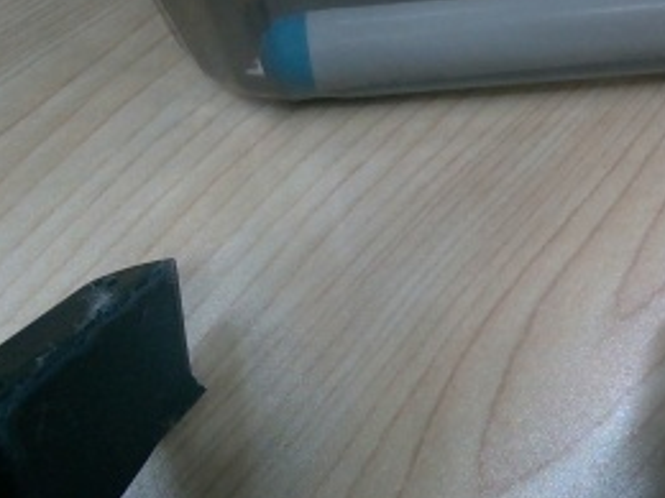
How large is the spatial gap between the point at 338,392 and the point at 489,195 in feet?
0.165

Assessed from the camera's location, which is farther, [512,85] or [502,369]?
[512,85]

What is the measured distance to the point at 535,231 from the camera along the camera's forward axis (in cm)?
10.8

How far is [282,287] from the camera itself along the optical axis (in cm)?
10.8

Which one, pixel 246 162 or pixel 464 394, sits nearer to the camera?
pixel 464 394

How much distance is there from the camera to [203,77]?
133 millimetres

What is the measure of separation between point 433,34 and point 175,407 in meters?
0.083

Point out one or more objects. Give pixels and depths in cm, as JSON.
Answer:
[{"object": "blue marker", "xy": [528, 29], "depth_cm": 10.8}, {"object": "bin wall", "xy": [208, 29], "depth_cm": 11.2}]

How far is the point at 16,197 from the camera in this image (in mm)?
123

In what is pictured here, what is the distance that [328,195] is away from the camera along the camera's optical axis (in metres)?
0.116

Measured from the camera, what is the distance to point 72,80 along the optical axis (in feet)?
0.445

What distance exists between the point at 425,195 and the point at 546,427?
5.1 cm

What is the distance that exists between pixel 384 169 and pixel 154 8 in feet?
0.240

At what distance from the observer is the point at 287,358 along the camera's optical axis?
0.335ft

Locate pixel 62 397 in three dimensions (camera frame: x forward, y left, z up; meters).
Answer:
(0.064, 0.029, -0.016)

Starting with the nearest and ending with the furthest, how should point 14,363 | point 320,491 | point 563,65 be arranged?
point 14,363
point 320,491
point 563,65

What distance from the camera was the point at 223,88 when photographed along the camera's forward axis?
0.429 ft

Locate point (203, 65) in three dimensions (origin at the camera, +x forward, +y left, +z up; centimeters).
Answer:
(12.2, 2.6, 3.9)
